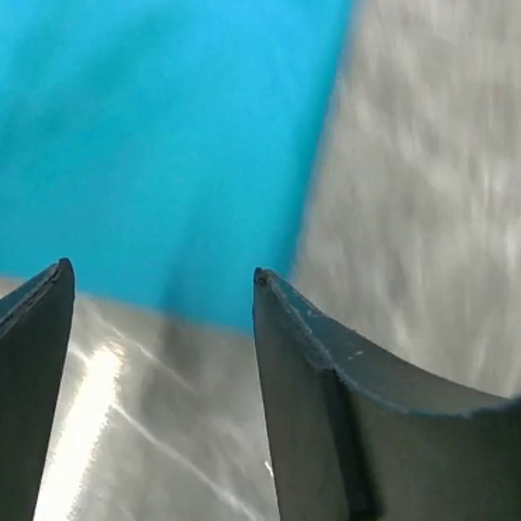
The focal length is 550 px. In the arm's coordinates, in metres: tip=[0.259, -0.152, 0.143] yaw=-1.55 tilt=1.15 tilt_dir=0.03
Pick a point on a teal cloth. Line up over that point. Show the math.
Teal cloth: pixel (21, 78)
Going straight down, the gripper lands at: (181, 320)
Gap right in the picture ≈ -0.090 m
Gap up in the picture ≈ 0.132 m
Picture right, in the arm's axes = (cos(yaw), sin(yaw)) = (cos(-1.55), sin(-1.55)) = (0.021, -1.000)
Picture up, in the arm's axes = (-sin(yaw), cos(yaw)) = (1.000, 0.021)
Move = gap right * picture right + gap up * picture up = -0.090 * (0.021, -1.000) + 0.132 * (1.000, 0.021) = (0.130, 0.093) m
Goal = tip + move = (0.259, -0.152) + (0.130, 0.093) = (0.389, -0.059) m
Length of the move = sqrt(0.130^2 + 0.093^2) = 0.160 m
Lined up to begin with (within 0.02 m)? 0.160 >= 0.02, so no
